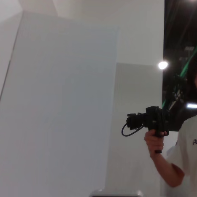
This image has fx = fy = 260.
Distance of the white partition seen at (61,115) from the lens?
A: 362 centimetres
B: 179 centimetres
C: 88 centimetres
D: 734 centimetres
C
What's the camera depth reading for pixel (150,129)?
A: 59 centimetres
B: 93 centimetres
B
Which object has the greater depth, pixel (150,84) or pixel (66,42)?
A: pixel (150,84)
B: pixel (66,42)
A
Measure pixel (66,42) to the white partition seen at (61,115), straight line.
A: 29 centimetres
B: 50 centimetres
A
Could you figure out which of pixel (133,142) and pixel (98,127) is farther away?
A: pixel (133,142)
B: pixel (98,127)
A
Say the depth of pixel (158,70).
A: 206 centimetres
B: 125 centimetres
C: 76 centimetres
A
